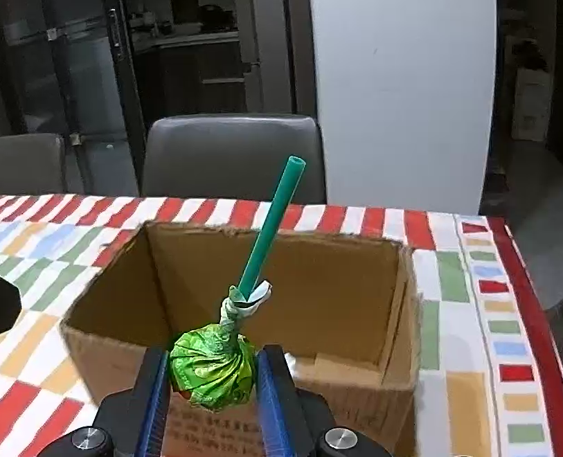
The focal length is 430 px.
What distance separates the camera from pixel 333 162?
1.478 metres

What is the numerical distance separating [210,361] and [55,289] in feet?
1.704

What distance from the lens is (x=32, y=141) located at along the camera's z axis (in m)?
0.855

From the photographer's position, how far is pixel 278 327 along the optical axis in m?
0.401

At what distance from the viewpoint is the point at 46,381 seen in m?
0.390

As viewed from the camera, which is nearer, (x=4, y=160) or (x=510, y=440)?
(x=510, y=440)

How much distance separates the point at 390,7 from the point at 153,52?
2674mm

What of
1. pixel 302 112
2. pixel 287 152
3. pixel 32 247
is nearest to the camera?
pixel 32 247

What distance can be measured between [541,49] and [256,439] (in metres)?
3.723

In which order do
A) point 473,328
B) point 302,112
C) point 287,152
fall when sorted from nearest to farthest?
point 473,328, point 287,152, point 302,112

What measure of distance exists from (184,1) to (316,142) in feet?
10.975

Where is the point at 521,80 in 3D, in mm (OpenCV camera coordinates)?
(1937, -1152, 2853)

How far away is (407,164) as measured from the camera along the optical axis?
1426mm

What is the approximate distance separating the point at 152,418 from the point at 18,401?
0.395 m

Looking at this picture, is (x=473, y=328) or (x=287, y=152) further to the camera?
(x=287, y=152)

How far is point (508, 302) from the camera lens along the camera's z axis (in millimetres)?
479

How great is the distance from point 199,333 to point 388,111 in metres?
1.351

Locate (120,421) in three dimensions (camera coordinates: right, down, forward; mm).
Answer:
(-34, 42, 81)

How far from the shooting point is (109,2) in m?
1.389

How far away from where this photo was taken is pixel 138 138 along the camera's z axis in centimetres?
168.9

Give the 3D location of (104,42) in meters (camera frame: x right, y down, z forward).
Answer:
(-0.695, -0.774, 1.526)

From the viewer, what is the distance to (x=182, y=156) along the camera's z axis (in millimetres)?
846

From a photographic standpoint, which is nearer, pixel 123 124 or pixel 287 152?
pixel 287 152
